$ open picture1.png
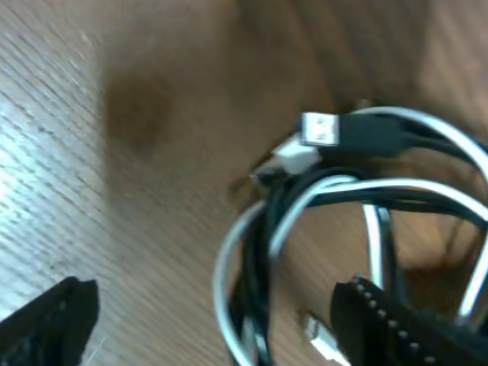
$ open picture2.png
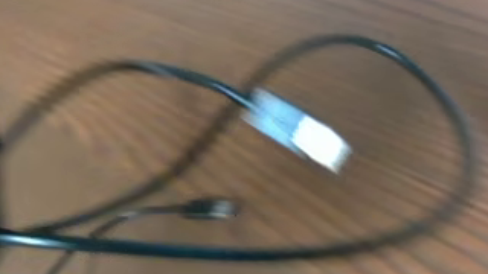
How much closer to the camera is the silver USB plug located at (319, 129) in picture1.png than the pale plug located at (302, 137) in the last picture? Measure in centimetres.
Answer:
20.6
